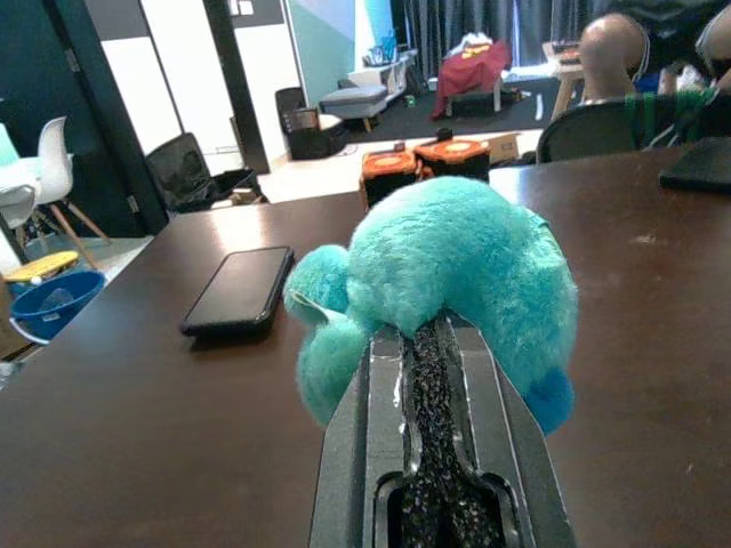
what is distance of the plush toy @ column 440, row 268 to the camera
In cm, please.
around 10.9 cm
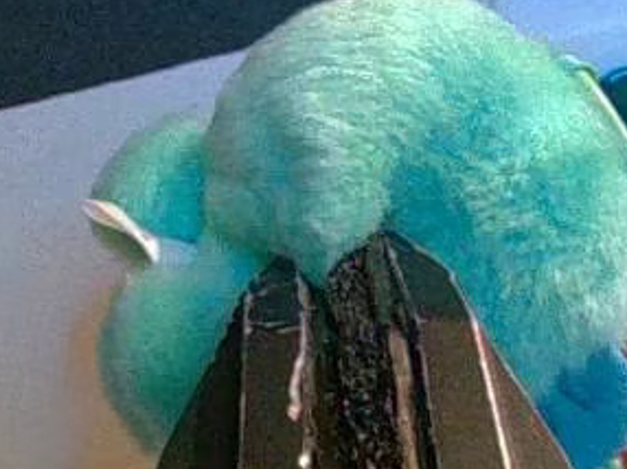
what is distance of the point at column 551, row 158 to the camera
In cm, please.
around 11.6 cm
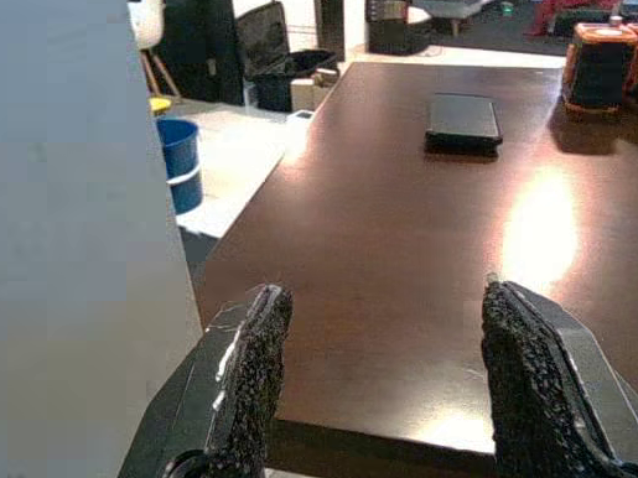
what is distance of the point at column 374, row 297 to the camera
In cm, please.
around 31.9 cm
